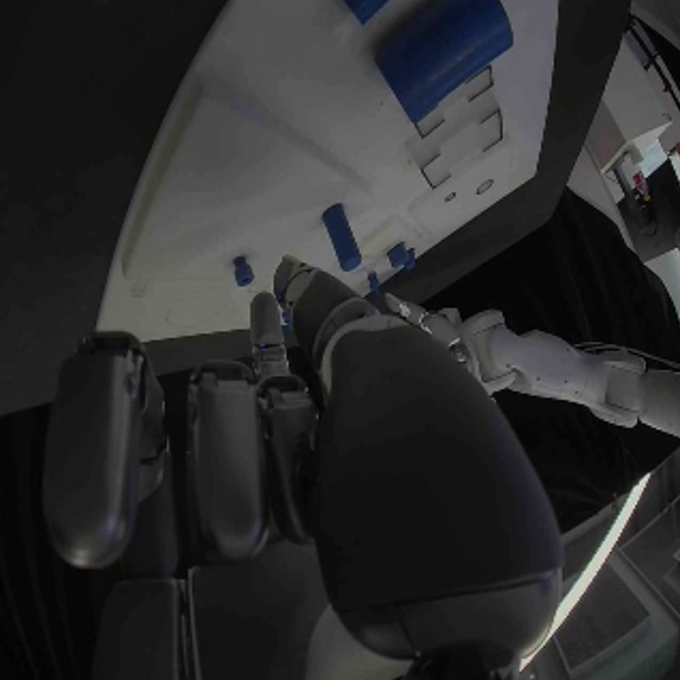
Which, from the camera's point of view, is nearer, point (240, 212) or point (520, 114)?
point (240, 212)

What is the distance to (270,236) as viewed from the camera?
188 mm

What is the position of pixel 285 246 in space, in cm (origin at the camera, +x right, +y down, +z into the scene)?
(-4.0, -5.6, 20.8)

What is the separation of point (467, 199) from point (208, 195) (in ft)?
0.931

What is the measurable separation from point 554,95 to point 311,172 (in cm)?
23.6

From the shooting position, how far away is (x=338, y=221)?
193 millimetres

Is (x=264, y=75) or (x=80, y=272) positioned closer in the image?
(x=264, y=75)

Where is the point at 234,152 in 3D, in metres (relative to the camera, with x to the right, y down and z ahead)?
(-0.048, -0.069, 0.117)

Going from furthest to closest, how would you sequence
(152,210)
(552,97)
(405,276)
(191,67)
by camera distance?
1. (405,276)
2. (552,97)
3. (152,210)
4. (191,67)

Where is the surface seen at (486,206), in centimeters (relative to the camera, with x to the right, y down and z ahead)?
(20.0, -14.8, 35.3)

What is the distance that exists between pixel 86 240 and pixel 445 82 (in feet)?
0.632

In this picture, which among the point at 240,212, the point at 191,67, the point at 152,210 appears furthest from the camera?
the point at 240,212

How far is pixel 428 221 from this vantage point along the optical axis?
12.43 inches

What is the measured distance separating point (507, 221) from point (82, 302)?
0.612 metres

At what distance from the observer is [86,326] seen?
6.86 inches

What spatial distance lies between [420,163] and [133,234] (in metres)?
0.182

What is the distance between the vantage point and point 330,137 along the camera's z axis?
15.4 centimetres

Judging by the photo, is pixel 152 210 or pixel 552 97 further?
pixel 552 97

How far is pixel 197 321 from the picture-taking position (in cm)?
26.6

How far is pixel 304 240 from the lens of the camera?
0.215 m

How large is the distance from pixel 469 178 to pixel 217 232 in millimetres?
236

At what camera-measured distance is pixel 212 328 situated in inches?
11.71

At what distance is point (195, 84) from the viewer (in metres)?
0.090
